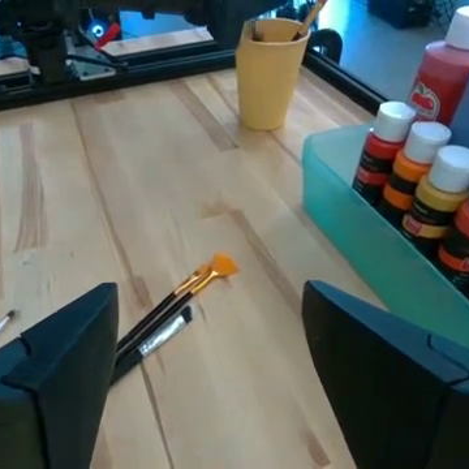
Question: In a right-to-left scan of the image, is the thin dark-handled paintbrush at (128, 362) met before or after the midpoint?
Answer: after

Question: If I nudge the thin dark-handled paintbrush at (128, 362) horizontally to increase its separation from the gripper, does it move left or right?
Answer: left

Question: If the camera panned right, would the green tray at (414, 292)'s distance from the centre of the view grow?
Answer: no

